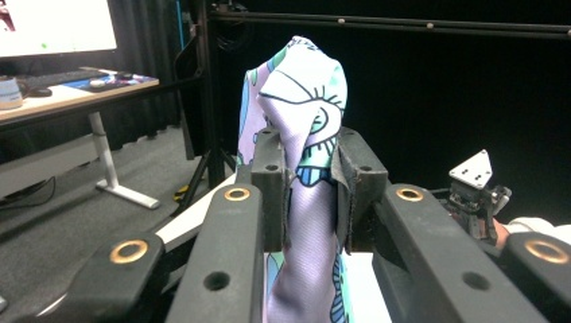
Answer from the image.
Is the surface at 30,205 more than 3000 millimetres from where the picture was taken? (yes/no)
no
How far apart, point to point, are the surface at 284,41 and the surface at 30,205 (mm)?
1767 millimetres
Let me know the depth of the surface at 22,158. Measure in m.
1.416 metres
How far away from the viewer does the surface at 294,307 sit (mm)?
103 millimetres
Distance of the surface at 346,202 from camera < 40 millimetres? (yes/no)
no
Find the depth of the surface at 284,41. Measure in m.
1.362 metres
